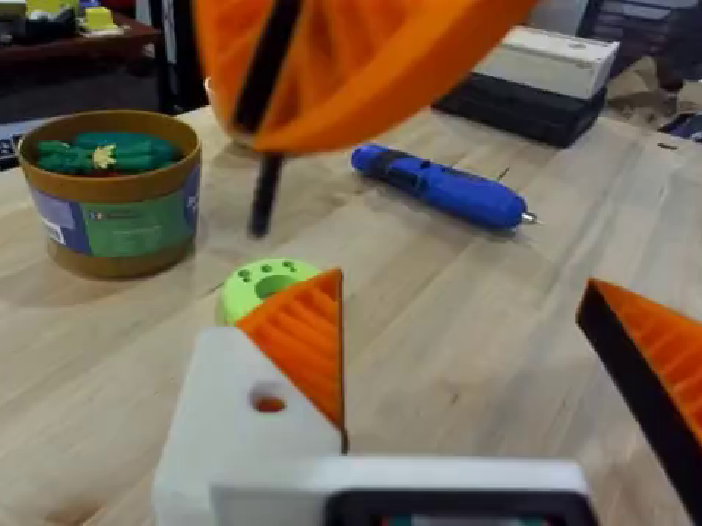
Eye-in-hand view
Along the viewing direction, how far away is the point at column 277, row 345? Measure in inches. about 6.2 in
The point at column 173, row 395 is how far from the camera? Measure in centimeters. about 35.0 cm
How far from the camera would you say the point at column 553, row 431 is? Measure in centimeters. about 35.8 cm
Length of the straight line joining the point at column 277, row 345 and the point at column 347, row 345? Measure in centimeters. about 25.2 cm
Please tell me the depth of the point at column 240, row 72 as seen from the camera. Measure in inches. about 4.3 in
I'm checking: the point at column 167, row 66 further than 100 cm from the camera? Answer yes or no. yes
